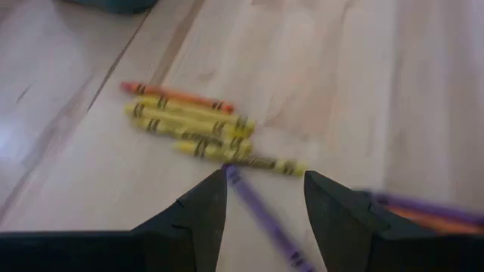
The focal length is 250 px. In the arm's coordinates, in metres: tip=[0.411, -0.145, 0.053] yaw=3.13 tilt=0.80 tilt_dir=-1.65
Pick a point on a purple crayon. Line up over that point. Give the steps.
Purple crayon: pixel (260, 214)
Going straight down, the gripper lands at: (254, 204)
Offset right in the image ≈ 0.004 m
Offset up in the image ≈ -0.006 m
Image right, in the arm's axes = (cos(yaw), sin(yaw)) = (cos(3.13), sin(3.13)) = (-1.000, 0.012)
Image up, in the arm's axes = (-sin(yaw), cos(yaw)) = (-0.012, -1.000)
Move = offset right × image right + offset up × image up = 0.004 × (-1.000, 0.012) + (-0.006) × (-0.012, -1.000) = (-0.004, 0.006) m
Goal = tip + move = (0.411, -0.145) + (-0.004, 0.006) = (0.407, -0.139) m
Length of the move = √((-0.004)² + 0.006²) = 0.007 m
Lined up already (within 0.02 m)? 0.007 < 0.02, so yes
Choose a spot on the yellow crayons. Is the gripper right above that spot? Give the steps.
Yellow crayons: pixel (192, 124)
Going straight down, the gripper lands at: (254, 204)
Offset right in the image ≈ -0.044 m
Offset up in the image ≈ 0.054 m
Image right, in the arm's axes = (cos(yaw), sin(yaw)) = (cos(3.13), sin(3.13)) = (-1.000, 0.012)
Image up, in the arm's axes = (-sin(yaw), cos(yaw)) = (-0.012, -1.000)
Move = offset right × image right + offset up × image up = -0.044 × (-1.000, 0.012) + 0.054 × (-0.012, -1.000) = (0.043, -0.055) m
Goal = tip + move = (0.411, -0.145) + (0.043, -0.055) = (0.454, -0.200) m
Length of the move = √(0.043² + (-0.055)²) = 0.070 m
Lined up (within 0.02 m)? 0.070 ≥ 0.02, so no
